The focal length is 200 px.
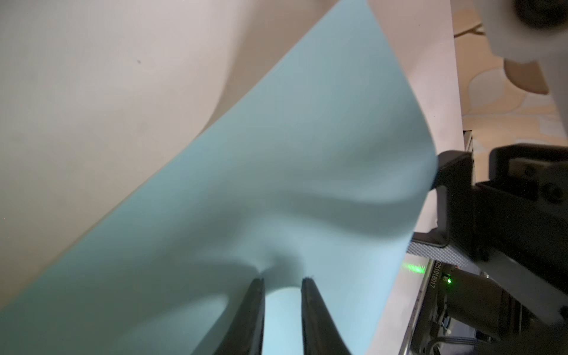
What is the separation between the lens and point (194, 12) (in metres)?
0.070

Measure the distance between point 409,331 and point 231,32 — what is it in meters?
0.331

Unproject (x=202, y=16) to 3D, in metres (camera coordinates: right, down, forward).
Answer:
(-0.029, -0.054, 0.072)

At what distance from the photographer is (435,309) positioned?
264mm

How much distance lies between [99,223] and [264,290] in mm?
69

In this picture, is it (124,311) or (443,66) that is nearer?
(124,311)

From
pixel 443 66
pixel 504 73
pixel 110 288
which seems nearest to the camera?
pixel 110 288

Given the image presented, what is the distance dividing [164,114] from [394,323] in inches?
10.69

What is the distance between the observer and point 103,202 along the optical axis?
0.197ft

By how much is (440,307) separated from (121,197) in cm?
37.2

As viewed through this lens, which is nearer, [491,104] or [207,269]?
[207,269]

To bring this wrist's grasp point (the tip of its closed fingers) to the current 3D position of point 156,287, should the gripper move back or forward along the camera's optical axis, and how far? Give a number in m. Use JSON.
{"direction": "back", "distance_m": 0.024}

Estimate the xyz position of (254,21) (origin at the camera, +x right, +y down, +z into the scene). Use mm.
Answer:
(-12, -62, 85)

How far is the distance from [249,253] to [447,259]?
0.493ft

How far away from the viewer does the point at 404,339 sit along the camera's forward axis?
231mm

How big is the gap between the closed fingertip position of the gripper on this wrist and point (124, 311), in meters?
0.061

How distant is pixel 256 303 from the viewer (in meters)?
0.077

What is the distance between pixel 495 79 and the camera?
35.3 centimetres

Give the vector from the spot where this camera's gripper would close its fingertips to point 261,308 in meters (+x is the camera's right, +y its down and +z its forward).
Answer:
(-0.009, -0.001, -0.017)

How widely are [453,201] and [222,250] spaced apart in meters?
0.154

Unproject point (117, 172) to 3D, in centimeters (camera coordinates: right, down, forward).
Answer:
(-5.1, -0.1, 6.1)

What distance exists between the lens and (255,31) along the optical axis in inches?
3.34

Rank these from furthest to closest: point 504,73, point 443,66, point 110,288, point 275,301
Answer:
point 504,73, point 443,66, point 275,301, point 110,288

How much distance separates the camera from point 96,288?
0.062 m

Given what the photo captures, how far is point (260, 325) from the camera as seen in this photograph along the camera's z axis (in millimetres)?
76

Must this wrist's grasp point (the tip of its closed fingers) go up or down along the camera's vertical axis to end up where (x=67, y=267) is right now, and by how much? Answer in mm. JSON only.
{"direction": "up", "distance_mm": 26}

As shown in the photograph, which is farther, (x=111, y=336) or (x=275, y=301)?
(x=275, y=301)
